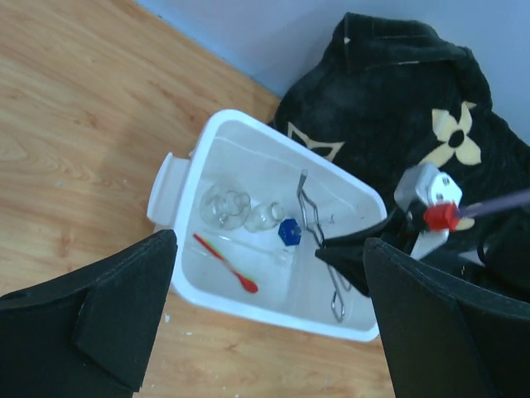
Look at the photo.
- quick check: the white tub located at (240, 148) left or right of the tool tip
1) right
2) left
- 2)
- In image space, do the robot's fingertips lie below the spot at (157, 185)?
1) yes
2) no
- 1)
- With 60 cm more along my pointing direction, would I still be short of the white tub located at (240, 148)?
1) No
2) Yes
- 1)
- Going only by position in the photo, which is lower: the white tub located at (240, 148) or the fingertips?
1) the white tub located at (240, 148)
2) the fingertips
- 2)
